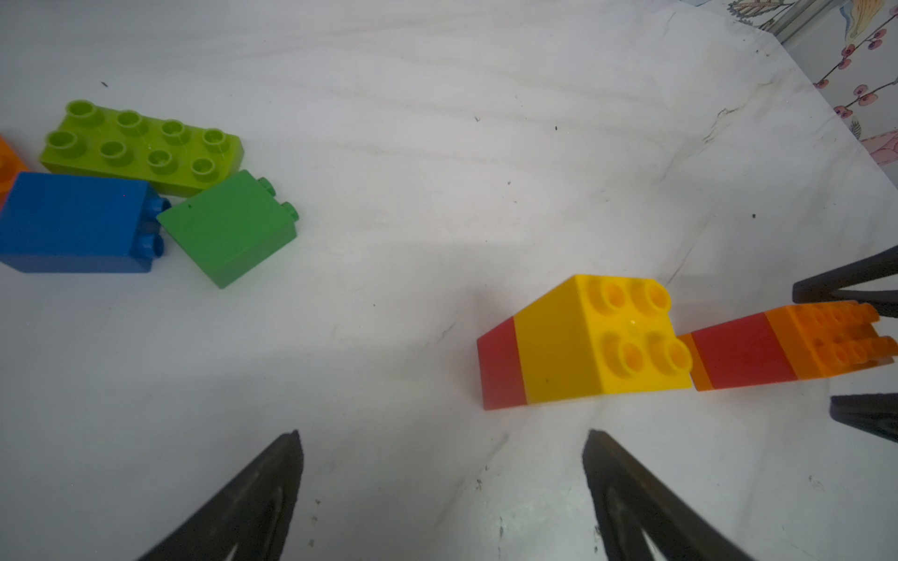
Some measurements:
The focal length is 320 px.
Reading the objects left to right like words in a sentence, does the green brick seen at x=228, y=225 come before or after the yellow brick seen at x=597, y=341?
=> before
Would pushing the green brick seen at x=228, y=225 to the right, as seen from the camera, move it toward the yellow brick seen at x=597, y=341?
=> yes
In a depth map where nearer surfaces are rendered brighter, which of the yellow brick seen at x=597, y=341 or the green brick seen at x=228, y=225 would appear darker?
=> the green brick
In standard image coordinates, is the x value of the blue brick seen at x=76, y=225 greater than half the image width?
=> no
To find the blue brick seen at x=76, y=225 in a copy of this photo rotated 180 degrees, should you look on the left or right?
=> right
